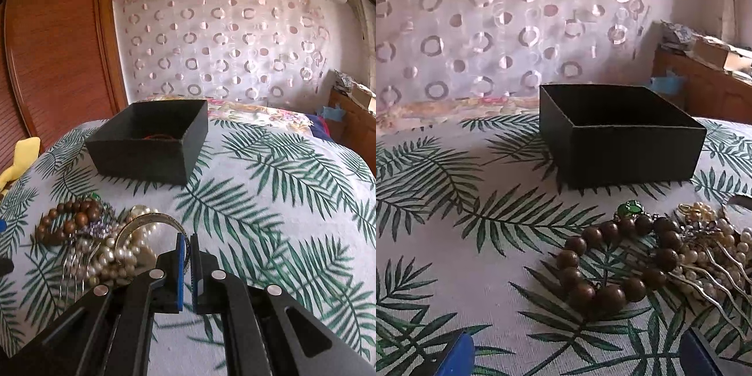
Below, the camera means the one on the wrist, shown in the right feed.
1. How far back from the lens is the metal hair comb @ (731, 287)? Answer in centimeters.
Around 16.9 centimeters.
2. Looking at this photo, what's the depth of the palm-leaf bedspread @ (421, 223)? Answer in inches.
The camera is 8.3 inches from the palm-leaf bedspread @ (421, 223).
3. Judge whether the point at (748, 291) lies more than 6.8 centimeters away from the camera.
yes
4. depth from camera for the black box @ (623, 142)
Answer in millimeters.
About 236 millimeters from the camera.
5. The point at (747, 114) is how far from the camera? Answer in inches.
About 55.3 inches.
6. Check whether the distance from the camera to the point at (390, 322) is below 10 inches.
yes
